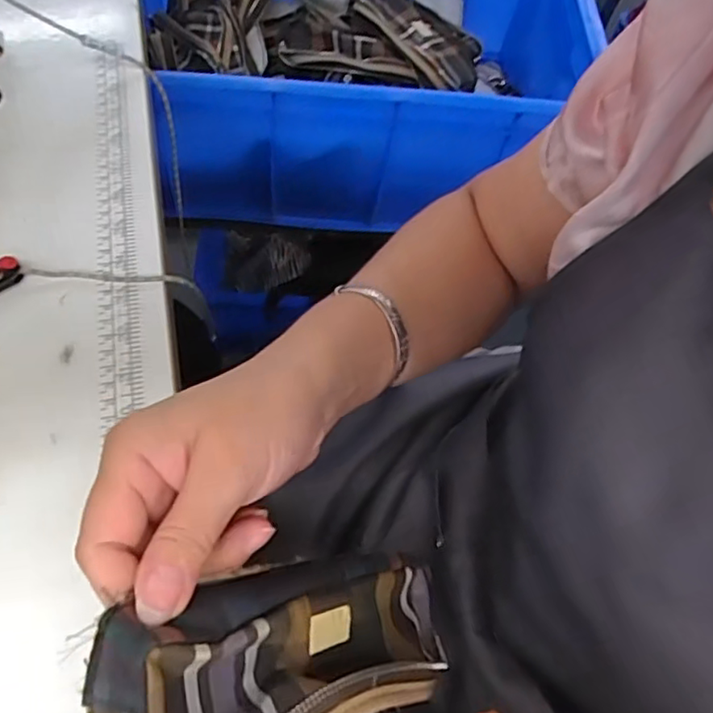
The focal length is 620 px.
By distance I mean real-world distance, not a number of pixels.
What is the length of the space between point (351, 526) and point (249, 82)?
38.6 centimetres

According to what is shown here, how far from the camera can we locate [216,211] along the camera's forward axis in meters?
0.672

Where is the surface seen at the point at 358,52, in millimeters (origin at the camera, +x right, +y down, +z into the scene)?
(1, -323, 647)

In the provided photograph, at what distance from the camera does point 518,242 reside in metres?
0.376

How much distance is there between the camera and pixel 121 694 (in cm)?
19.6

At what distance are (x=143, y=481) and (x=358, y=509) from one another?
0.948ft

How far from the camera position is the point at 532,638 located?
1.106 ft

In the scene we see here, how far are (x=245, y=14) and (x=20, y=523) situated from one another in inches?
24.76

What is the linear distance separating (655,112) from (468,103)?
13.68 inches

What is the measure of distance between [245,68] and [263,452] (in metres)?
0.573

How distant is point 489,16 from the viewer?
77.0 centimetres

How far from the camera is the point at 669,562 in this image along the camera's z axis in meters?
0.237

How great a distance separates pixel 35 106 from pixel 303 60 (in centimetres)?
30.6

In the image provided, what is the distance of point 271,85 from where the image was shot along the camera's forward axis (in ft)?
1.750

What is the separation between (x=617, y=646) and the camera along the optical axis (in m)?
0.267

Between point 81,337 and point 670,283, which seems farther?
point 81,337

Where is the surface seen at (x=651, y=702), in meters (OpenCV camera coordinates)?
(0.116, 0.137, 0.263)

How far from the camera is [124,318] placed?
34.6 centimetres

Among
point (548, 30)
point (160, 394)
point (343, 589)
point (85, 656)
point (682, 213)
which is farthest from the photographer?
point (548, 30)

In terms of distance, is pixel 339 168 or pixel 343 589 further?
pixel 339 168

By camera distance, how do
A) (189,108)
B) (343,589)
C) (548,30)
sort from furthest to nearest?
(548,30), (189,108), (343,589)

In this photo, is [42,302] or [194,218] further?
[194,218]

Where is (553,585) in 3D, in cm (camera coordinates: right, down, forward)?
(8.8, 10.4, 29.5)
